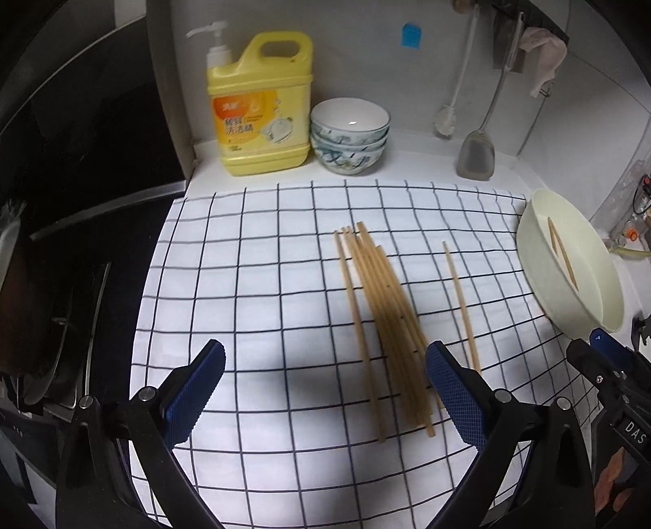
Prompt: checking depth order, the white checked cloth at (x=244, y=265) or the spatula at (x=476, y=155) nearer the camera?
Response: Should be the white checked cloth.

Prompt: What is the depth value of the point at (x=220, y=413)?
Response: Its depth is about 7.2 in.

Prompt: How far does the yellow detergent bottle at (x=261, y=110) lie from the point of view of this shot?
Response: About 10.5 in.

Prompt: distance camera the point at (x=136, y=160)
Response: Estimated at 11.0 in.

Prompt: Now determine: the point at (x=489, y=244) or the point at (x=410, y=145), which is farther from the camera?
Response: That's the point at (x=410, y=145).

